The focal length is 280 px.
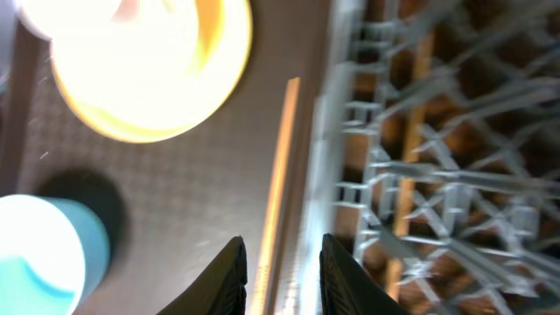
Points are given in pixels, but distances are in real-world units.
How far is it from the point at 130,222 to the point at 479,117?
32.3 centimetres

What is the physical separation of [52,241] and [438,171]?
1.199 ft

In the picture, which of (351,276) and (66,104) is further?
(66,104)

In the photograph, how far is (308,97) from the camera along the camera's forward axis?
24.9 centimetres

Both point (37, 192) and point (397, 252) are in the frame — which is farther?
point (37, 192)

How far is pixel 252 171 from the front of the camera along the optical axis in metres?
0.257

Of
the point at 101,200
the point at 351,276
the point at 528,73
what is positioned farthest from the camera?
the point at 101,200

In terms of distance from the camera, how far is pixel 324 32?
0.249m

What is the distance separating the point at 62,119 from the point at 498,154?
39.6 cm

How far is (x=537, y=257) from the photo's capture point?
215mm

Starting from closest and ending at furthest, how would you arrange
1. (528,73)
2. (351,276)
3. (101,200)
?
1. (351,276)
2. (528,73)
3. (101,200)

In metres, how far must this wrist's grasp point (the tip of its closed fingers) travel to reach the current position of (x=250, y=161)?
0.167

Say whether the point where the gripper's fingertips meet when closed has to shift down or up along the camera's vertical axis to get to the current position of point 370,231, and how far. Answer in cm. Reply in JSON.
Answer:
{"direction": "down", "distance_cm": 2.7}

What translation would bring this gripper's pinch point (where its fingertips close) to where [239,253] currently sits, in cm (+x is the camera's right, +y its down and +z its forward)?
(-1.1, -0.7, -1.3)

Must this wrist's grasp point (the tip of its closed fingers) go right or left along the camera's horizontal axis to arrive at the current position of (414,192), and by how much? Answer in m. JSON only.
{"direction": "right", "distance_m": 0.109}

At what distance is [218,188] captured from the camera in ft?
0.858

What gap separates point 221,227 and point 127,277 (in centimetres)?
10.8

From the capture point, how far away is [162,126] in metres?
0.259

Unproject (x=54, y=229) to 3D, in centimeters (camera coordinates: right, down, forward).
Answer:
(-22.3, 7.3, 28.1)

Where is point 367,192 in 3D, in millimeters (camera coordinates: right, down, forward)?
(75, 30, 234)

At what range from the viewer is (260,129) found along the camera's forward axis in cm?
25.6

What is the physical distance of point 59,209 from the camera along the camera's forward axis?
0.806 ft

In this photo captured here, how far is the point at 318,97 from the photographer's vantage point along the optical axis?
24.7 cm

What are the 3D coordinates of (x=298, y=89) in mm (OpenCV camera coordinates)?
(19, -59, 251)

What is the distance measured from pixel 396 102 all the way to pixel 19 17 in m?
0.369

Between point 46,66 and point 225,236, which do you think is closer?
point 225,236
